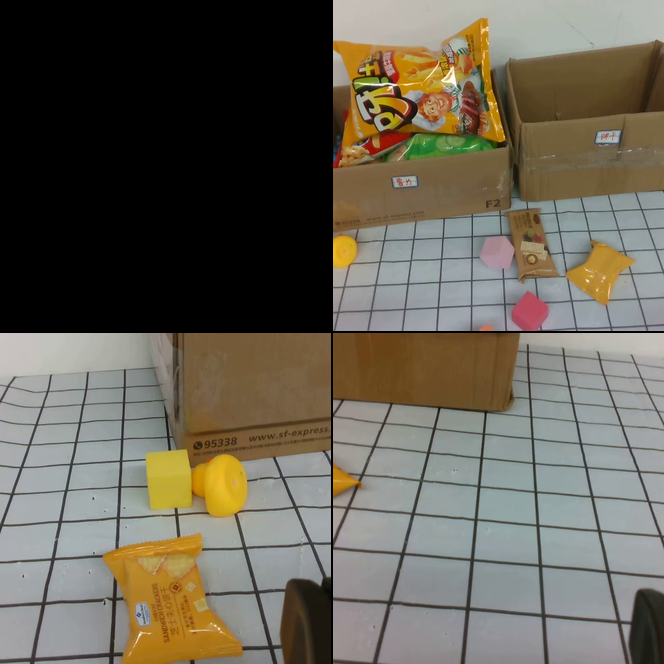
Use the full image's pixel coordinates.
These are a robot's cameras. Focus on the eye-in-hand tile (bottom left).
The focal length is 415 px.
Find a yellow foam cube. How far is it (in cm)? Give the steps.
Location: (168, 479)
Edge pixels: (167, 450), (172, 507)
Size in the image = sqrt((172 - 167)^2 + (507 - 450)^2) = 57 px
Physical size ≈ 4.8 cm
Distance from the camera = focal length * physical size / size in the image = 415 * 4.8 / 57 = 34.9 cm
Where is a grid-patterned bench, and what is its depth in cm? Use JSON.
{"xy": [38, 505], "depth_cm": 36.1}
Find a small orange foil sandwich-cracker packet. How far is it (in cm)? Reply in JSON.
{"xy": [172, 598], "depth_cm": 25.0}
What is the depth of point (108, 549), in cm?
31.8
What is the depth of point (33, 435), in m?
0.45
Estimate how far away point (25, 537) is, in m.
0.33
